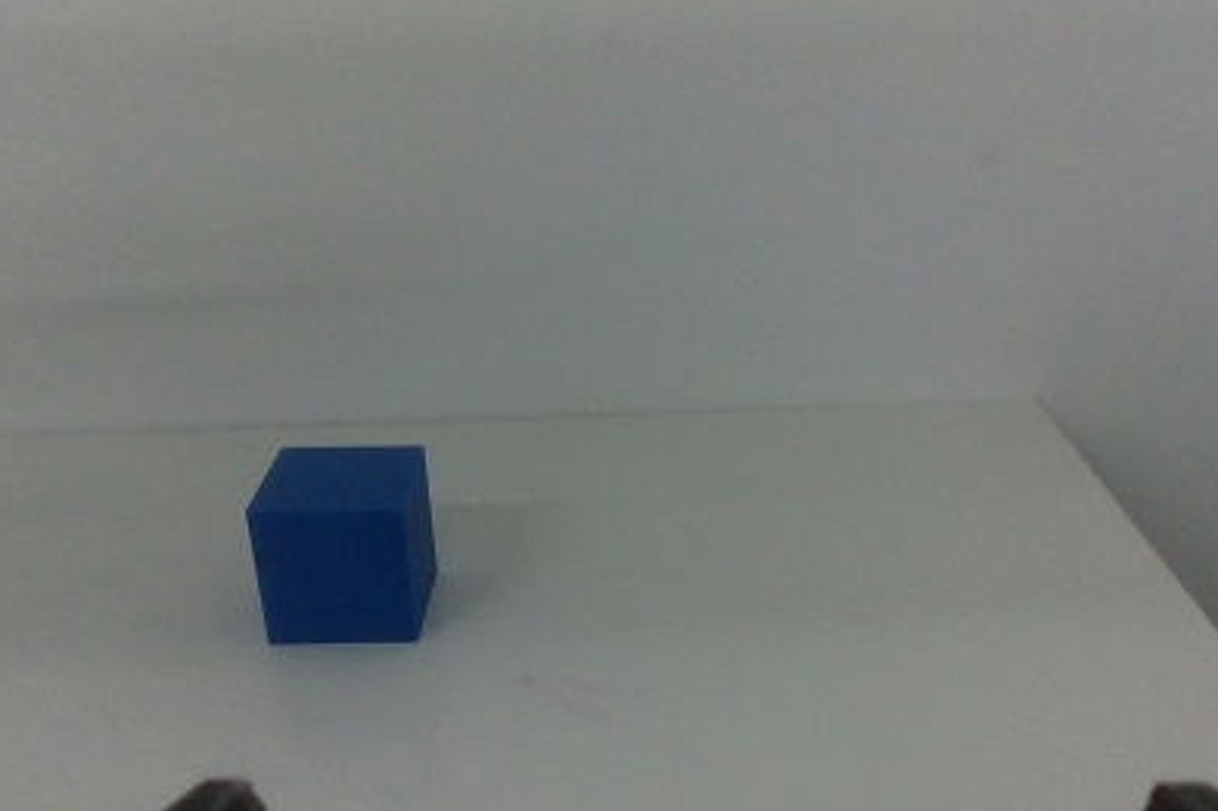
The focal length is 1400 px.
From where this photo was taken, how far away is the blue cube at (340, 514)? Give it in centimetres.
roughly 45.3 cm
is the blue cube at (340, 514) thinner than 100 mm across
yes
